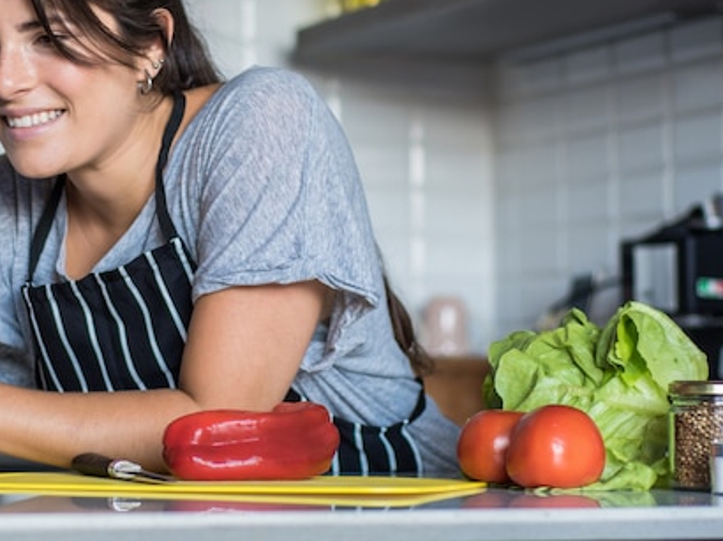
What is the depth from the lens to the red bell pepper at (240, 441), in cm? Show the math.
Opposite edges: (162, 443), (340, 439)
Real size parallel to the image plane ≈ 13.5 cm
Size in the image = √((340 - 162)² + (443 - 439)²) = 178 px
Focal length ≈ 1640 px
Depth = focal length · real size / size in the image = 1640 · 13.5 / 178 = 124.4 cm
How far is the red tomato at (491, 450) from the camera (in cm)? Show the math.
Opposite edges: (495, 409), (478, 481)
Real size parallel to the image plane ≈ 5.9 cm
Size in the image = √((495 - 478)² + (481 - 409)²) = 74 px
Depth = focal length · real size / size in the image = 1640 · 5.9 / 74 = 130.8 cm
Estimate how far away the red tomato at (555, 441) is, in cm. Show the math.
Opposite edges: (506, 449), (605, 449)
Real size parallel to the image plane ≈ 7.5 cm
Size in the image = 605 - 506 = 99 px
Depth = focal length · real size / size in the image = 1640 · 7.5 / 99 = 124.2 cm
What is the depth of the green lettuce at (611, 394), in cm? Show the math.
Opposite edges: (484, 379), (707, 379)
Real size parallel to the image plane ≈ 18.5 cm
Size in the image = 707 - 484 = 223 px
Depth = focal length · real size / size in the image = 1640 · 18.5 / 223 = 136.1 cm
